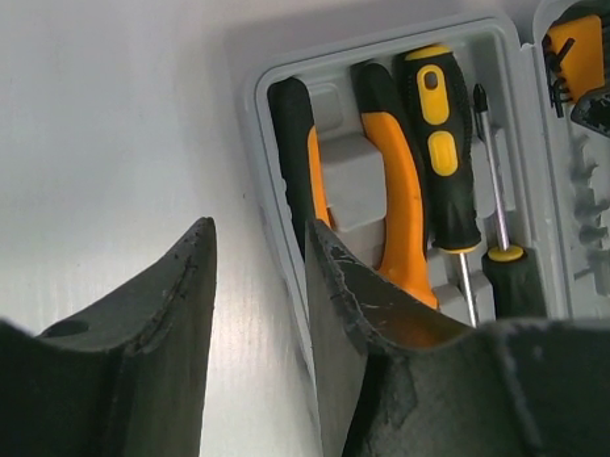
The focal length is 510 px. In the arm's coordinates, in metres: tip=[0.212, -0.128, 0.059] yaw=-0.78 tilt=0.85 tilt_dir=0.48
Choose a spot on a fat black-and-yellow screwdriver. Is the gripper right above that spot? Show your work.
Fat black-and-yellow screwdriver: at (430, 76)
Spot straight below the gripper: (217, 208)
Error right in the image: about 0.078 m
Error up in the image: about 0.049 m
Image right, in the arm's axes = (cos(yaw), sin(yaw)) = (cos(-0.78), sin(-0.78)) = (0.711, -0.703)
Image up, in the arm's axes = (-sin(yaw), cos(yaw)) = (0.703, 0.711)
Move = error right * image right + error up * image up = 0.078 * (0.711, -0.703) + 0.049 * (0.703, 0.711) = (0.090, -0.020) m
Goal = tip + move = (0.212, -0.128) + (0.090, -0.020) = (0.302, -0.148) m
Distance to move = sqrt(0.090^2 + (-0.020)^2) = 0.092 m
Lined up (within 0.02 m)? 0.092 >= 0.02, so no
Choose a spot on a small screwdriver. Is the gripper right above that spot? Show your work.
Small screwdriver: at (509, 269)
Spot straight below the gripper: (217, 208)
Error right in the image: about 0.124 m
Error up in the image: about -0.032 m
Image right, in the arm's axes = (cos(yaw), sin(yaw)) = (cos(-0.78), sin(-0.78)) = (0.711, -0.703)
Image up, in the arm's axes = (-sin(yaw), cos(yaw)) = (0.703, 0.711)
Move = error right * image right + error up * image up = 0.124 * (0.711, -0.703) + (-0.032) * (0.703, 0.711) = (0.066, -0.110) m
Goal = tip + move = (0.212, -0.128) + (0.066, -0.110) = (0.278, -0.238) m
Distance to move = sqrt(0.066^2 + (-0.110)^2) = 0.128 m
Lined up (within 0.02 m)? 0.128 >= 0.02, so no
